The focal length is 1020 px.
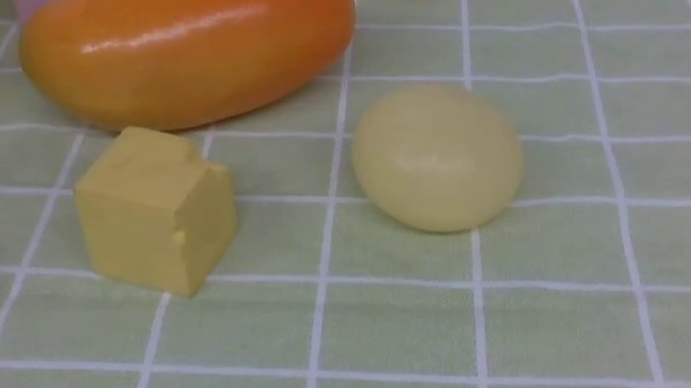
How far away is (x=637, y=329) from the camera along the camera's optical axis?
0.300m

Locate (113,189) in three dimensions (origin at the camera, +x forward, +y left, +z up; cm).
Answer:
(30.0, 6.8, 0.1)

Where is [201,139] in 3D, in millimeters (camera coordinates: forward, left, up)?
(382, 53, 20)

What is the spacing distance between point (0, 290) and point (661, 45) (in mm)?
273

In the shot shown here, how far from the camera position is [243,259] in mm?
329

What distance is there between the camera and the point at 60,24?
360 mm

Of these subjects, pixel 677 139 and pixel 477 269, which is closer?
pixel 477 269

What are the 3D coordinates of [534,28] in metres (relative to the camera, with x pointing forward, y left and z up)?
(0.438, -0.078, 0.068)

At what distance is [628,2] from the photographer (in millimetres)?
453

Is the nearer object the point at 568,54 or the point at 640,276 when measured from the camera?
the point at 640,276

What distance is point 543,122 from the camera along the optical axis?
385 millimetres

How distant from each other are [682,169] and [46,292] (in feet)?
0.714

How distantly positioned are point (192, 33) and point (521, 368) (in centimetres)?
16.1

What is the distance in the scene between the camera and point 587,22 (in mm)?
442

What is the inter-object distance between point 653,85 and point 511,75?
0.053m

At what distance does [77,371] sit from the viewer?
0.291 metres

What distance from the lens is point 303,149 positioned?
37.5cm

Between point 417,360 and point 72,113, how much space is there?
17.9 cm

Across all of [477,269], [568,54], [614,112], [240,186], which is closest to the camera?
[477,269]

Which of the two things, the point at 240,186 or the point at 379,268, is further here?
the point at 240,186

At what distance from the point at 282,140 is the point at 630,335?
0.146m

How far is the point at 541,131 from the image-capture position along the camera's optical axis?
1.249 feet

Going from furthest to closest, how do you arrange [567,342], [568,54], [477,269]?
[568,54] > [477,269] > [567,342]
